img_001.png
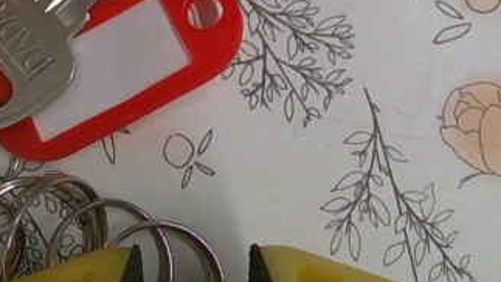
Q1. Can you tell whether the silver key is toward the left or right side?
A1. left

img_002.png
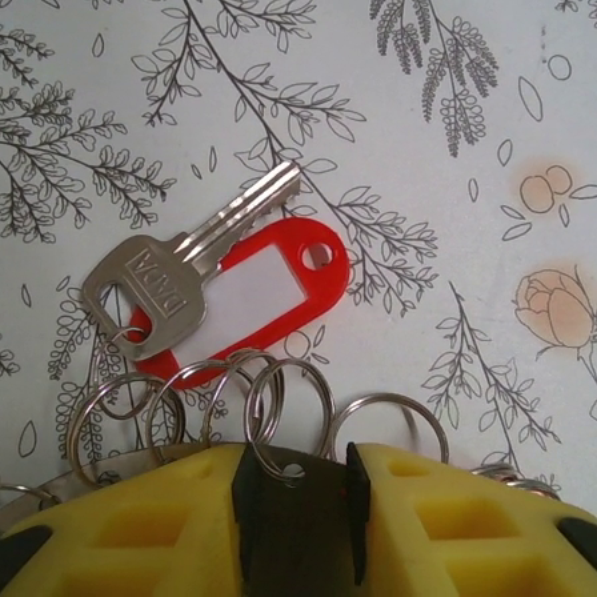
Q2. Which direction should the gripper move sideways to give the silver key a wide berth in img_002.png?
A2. right

